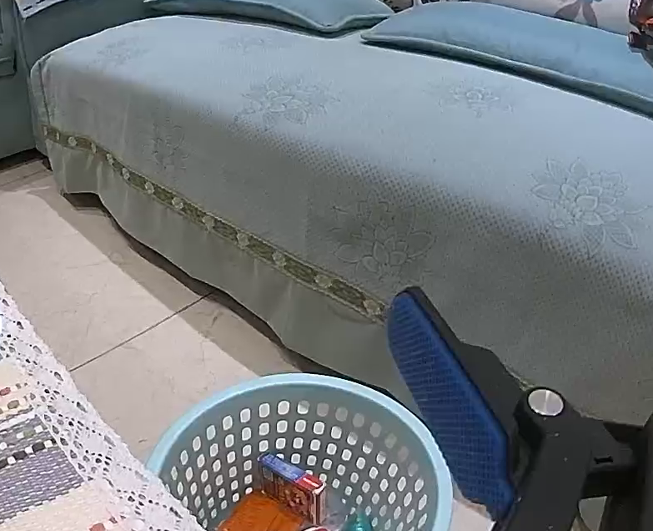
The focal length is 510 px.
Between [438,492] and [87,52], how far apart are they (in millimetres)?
1070

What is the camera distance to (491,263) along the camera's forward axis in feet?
1.863

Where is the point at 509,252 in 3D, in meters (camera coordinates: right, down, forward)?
(0.203, -0.006, 0.548)

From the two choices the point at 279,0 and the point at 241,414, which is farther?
the point at 279,0

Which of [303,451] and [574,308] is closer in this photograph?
[574,308]

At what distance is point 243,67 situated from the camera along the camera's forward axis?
839 millimetres

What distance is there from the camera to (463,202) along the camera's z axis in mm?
567

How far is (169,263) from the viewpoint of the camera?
42.14 inches

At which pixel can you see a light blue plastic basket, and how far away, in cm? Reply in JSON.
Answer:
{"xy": [192, 431], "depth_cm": 47.5}

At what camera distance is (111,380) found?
805 millimetres

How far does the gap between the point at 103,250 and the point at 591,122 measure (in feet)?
3.286

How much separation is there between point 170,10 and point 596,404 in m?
1.298

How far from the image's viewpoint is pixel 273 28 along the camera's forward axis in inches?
39.65

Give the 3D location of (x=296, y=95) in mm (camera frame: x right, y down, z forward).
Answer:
(-41, -253, 744)

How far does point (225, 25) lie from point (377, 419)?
3.013 ft

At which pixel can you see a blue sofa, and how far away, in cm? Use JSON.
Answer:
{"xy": [409, 151], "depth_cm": 62.3}

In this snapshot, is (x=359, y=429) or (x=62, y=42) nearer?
(x=359, y=429)

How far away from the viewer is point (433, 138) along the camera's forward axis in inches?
25.29

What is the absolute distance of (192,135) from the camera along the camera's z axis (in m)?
0.788
